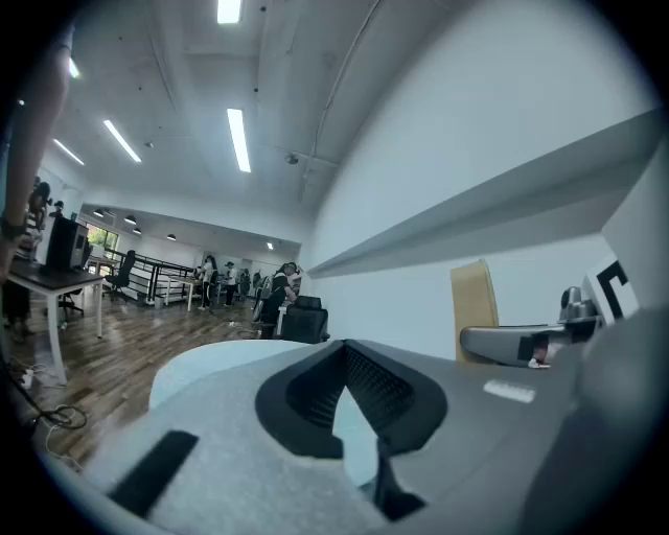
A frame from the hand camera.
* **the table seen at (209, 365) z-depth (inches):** 20.2
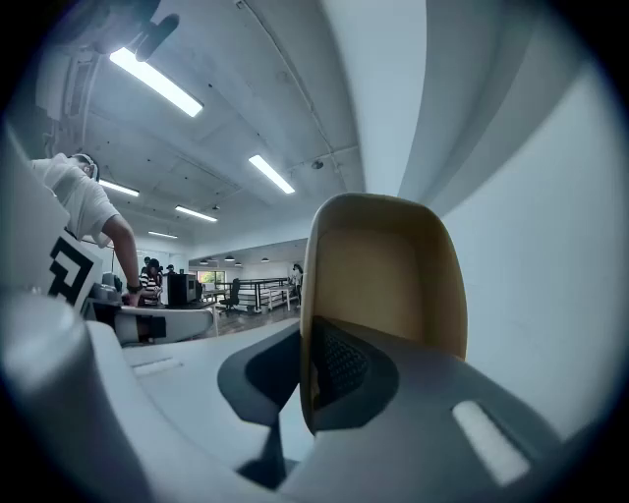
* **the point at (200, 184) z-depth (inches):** 111.9
